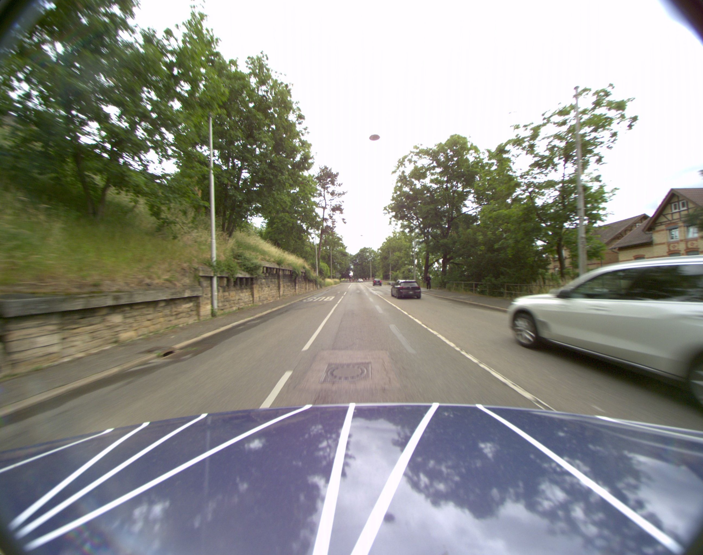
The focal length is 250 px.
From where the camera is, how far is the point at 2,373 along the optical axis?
396 centimetres

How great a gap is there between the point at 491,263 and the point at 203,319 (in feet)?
56.3

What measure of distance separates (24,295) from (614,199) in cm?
2099

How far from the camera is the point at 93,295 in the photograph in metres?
5.47

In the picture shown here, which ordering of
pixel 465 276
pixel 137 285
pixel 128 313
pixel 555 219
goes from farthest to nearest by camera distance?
pixel 465 276 > pixel 555 219 > pixel 137 285 > pixel 128 313

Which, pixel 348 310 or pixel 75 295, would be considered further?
pixel 348 310

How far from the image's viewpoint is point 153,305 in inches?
272

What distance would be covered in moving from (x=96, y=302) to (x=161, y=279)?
2461 mm

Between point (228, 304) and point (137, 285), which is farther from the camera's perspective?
point (228, 304)

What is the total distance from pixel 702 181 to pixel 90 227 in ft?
63.2

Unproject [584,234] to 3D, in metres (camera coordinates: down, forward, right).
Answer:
(-2.04, 11.01, 10.35)

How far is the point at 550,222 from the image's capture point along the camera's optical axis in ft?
40.5

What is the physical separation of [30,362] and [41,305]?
1.00 meters

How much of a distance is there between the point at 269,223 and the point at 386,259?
40.1 m

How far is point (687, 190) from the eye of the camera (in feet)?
80.7

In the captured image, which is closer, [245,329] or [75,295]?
[75,295]

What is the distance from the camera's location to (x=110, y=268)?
249 inches

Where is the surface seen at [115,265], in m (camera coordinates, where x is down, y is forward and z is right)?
(-0.38, 6.27, -6.03)

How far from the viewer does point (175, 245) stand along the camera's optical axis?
31.7 feet

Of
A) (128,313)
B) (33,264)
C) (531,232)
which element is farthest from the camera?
(531,232)

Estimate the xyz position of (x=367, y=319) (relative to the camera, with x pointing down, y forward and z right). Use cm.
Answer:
(167, 1056, 64)

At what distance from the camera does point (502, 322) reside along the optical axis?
9.57m

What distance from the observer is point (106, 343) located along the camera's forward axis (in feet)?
18.8
